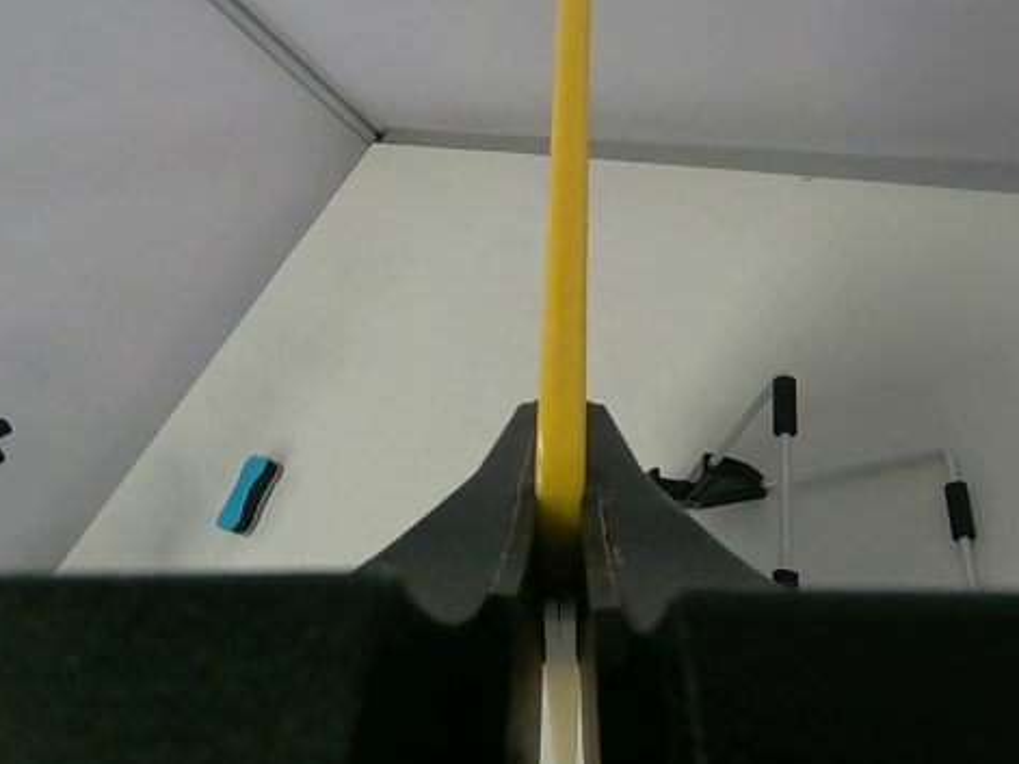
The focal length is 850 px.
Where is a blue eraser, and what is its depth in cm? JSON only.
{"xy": [239, 516], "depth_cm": 76.0}
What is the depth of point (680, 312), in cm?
58.6
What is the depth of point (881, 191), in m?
0.54
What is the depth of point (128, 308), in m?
1.02
